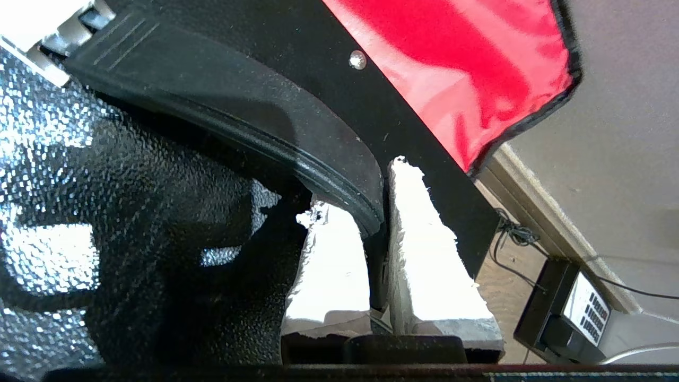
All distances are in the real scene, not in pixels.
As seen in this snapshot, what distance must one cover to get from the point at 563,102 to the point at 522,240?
1.158 ft

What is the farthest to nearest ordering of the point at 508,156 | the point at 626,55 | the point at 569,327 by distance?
the point at 569,327
the point at 508,156
the point at 626,55

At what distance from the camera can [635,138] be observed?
0.32 metres

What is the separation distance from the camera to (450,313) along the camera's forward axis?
7.4 cm

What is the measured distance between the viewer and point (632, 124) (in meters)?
0.31

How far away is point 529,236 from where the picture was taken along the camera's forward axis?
0.57 m

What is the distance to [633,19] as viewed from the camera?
0.24 m

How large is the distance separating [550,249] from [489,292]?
0.13 metres

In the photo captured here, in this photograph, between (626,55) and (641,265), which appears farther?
(641,265)

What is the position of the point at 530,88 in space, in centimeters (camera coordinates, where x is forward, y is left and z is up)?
(28.3, -15.8, 8.8)

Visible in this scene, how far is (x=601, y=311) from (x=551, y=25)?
62.4cm

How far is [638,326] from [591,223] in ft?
1.21

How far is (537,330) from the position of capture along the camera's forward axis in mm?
581

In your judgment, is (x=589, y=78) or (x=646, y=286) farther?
(x=646, y=286)

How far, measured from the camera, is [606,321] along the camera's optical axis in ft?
2.23

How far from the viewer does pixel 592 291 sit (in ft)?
2.04

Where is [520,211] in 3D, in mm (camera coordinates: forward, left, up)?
(532, -280, -28)

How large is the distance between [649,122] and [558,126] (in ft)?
0.24

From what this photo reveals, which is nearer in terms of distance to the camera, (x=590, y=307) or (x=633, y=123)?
(x=633, y=123)

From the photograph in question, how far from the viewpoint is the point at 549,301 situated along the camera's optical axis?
59.0cm

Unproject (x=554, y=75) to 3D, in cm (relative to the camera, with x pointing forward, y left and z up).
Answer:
(28.2, -17.7, 9.9)

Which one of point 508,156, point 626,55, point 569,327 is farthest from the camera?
point 569,327
